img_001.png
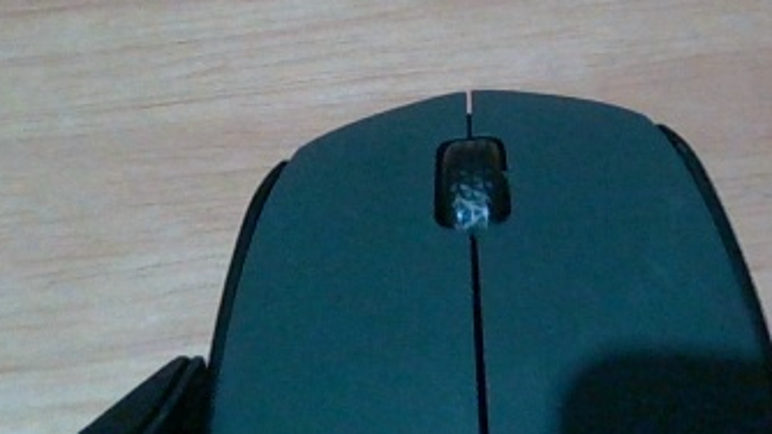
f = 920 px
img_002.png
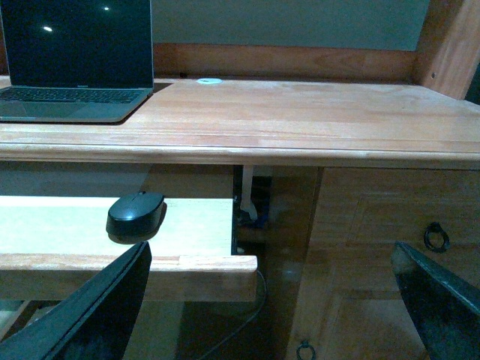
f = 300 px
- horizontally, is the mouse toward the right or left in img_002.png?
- Left
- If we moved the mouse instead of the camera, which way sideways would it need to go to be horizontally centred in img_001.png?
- Left
